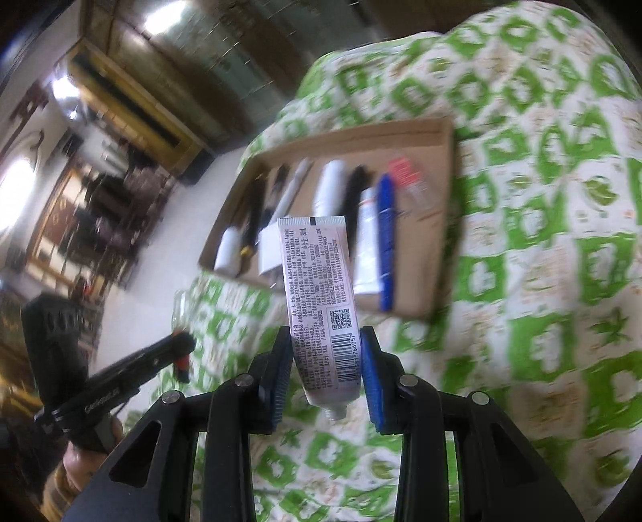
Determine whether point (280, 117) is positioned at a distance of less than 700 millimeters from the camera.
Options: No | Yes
Yes

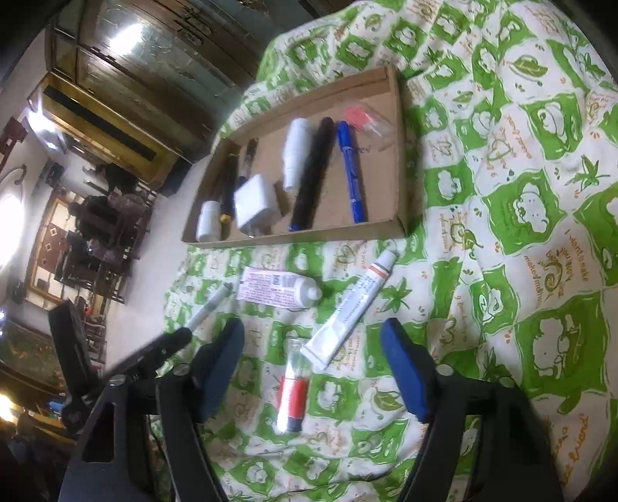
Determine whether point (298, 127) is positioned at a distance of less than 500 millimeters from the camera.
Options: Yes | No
Yes

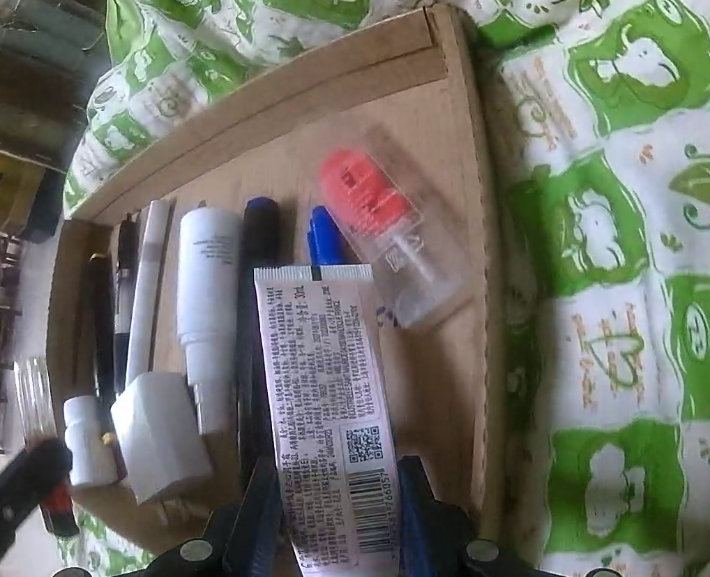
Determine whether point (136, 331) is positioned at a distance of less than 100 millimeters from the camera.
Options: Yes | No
No

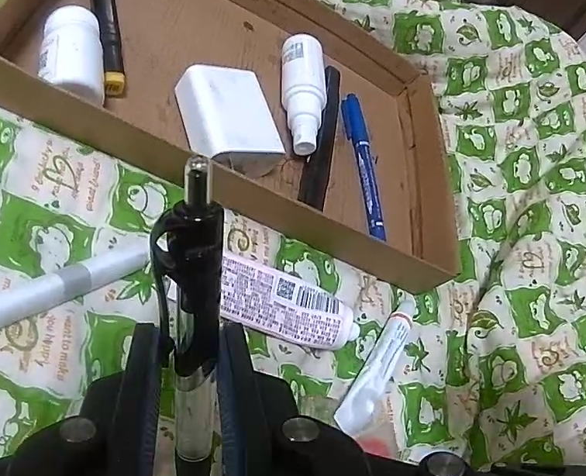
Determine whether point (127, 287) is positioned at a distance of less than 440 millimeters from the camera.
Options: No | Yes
Yes

